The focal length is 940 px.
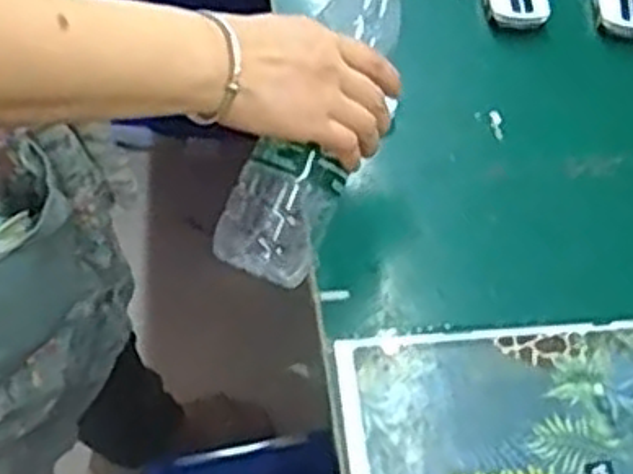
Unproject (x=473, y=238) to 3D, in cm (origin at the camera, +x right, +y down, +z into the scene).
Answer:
(10.8, 0.1, 63.6)

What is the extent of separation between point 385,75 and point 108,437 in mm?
855

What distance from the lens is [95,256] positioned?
0.707 metres

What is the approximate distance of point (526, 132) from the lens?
0.718 meters

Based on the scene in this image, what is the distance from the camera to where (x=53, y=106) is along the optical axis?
431 mm

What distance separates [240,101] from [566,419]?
25.8cm

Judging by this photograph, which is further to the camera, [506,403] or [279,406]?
[279,406]

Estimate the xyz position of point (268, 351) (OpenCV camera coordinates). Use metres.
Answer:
(-0.070, 0.171, 1.424)

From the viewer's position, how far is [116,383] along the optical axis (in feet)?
4.238

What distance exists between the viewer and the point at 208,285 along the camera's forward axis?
146.2cm

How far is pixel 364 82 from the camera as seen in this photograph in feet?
1.790

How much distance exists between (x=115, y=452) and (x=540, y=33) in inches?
31.48

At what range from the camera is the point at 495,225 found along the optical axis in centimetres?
64.5

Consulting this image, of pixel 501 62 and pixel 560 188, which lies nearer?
pixel 560 188

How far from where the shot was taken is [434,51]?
2.590 ft

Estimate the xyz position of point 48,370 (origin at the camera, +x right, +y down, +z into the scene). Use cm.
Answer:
(-19.8, 9.9, 72.2)

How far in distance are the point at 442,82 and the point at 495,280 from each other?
218mm

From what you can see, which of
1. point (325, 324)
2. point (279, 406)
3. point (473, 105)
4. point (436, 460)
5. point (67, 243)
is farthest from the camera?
point (279, 406)

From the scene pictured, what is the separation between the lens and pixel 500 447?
521 millimetres

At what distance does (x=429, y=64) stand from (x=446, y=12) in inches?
3.42

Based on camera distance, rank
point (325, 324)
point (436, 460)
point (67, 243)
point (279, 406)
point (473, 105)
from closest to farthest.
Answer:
1. point (436, 460)
2. point (325, 324)
3. point (67, 243)
4. point (473, 105)
5. point (279, 406)

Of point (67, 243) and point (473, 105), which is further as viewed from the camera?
point (473, 105)

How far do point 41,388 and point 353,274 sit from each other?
0.262 metres
